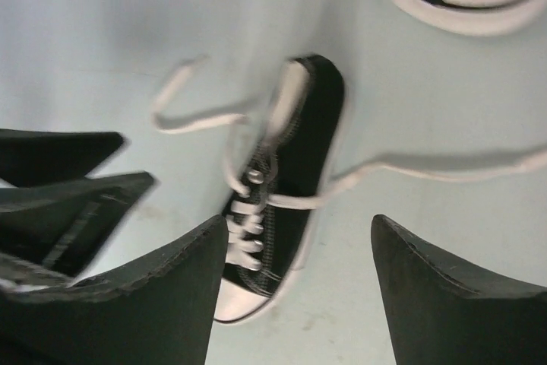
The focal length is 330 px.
With respect to the gripper tips, the lateral displacement of the shoe @ (482, 18) is 0.127m to the right.
To be level with the shoe @ (482, 18), the gripper must still advance 0.147m.
